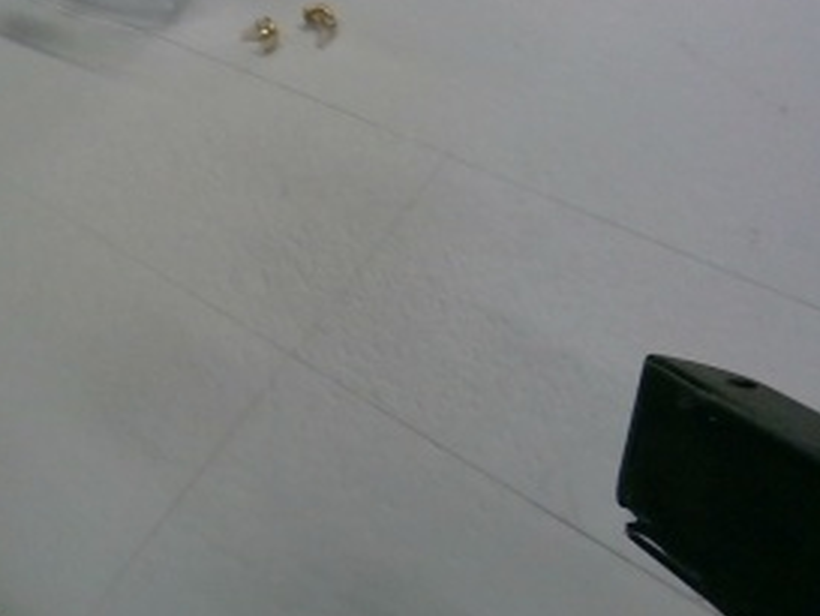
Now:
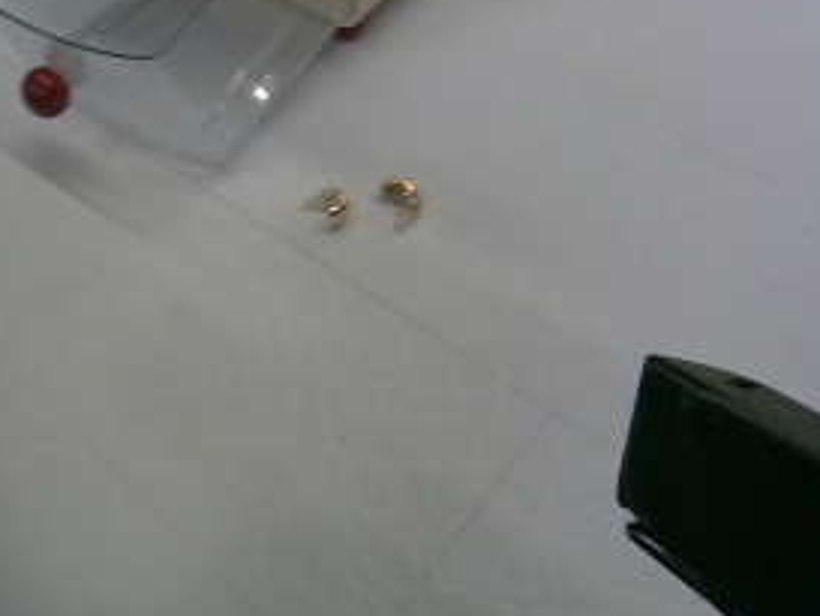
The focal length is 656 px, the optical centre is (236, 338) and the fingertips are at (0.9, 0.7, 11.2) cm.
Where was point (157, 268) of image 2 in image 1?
[122, 97]
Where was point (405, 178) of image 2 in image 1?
[322, 4]
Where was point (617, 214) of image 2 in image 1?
[493, 17]
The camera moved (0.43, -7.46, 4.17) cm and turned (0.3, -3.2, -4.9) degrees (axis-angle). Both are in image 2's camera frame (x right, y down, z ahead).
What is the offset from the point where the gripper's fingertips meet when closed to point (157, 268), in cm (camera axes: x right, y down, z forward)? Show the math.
In image 1: (122, 97)
Lens distortion: small
With the camera's turn undone = (122, 97) rotated by (-0.3, 3.2, 4.9) degrees = (180, 95)
Shift in y = 95 - 268 = -173 px
Pixels from centre = 95 - 338 = -243 px
Depth = (focal length · move down - pixels from centre · move ahead) / shift = (656 · (-7.46) - (-243) · 4.17) / (-173) = (-4893.76 - (-1013.31)) / (-173) = -3880.45 / (-173) = 22.4 cm
Right of the camera = (x - centre x) · depth / focal length = (157 - 236) · 22.4 / 656 = -2.7 cm
Down from the camera = (y - centre y) · depth / focal length = (268 - 338) · 22.4 / 656 = -2.4 cm
Offset = (right, down, depth) - fingertips = (-2.7, -2.4, 22.4) - (0.9, 0.7, 11.2) = (-3.6, -3.1, 11.2) cm
If I closed now, would that point be between the fingertips? no
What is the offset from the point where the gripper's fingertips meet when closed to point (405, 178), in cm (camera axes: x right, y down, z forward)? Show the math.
In image 1: (322, 4)
Lens distortion: small
With the camera's turn undone = (322, 4) rotated by (-0.3, 3.2, 4.9) degrees = (388, 15)
Shift in y = 15 - 178 = -163 px
Pixels from centre = 15 - 338 = -323 px
Depth = (focal length · move down - pixels from centre · move ahead) / shift = (656 · (-7.46) - (-323) · 4.17) / (-163) = (-4893.76 - (-1346.91)) / (-163) = -3546.85 / (-163) = 21.8 cm
Right of the camera = (x - centre x) · depth / focal length = (405 - 236) · 21.8 / 656 = 5.6 cm
Down from the camera = (y - centre y) · depth / focal length = (178 - 338) · 21.8 / 656 = -5.3 cm
Offset = (right, down, depth) - fingertips = (5.6, -5.3, 21.8) - (0.9, 0.7, 11.2) = (4.7, -6.0, 10.6) cm
If I closed now, would that point be between the fingertips? no
